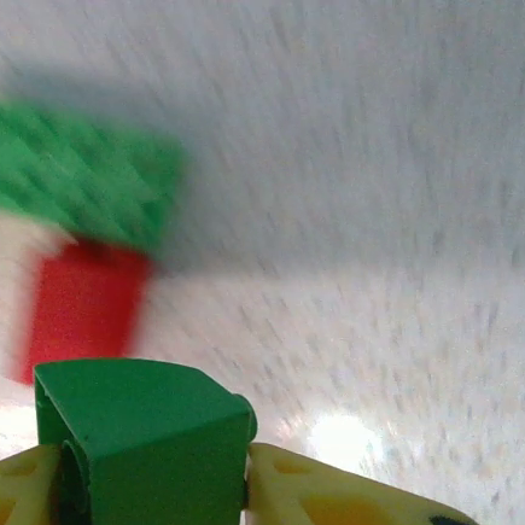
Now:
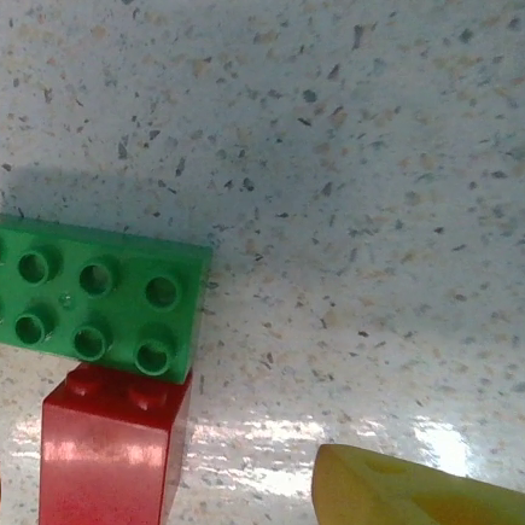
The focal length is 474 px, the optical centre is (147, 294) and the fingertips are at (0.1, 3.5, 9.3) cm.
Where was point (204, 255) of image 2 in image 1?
[183, 152]
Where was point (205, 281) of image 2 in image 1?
[180, 180]
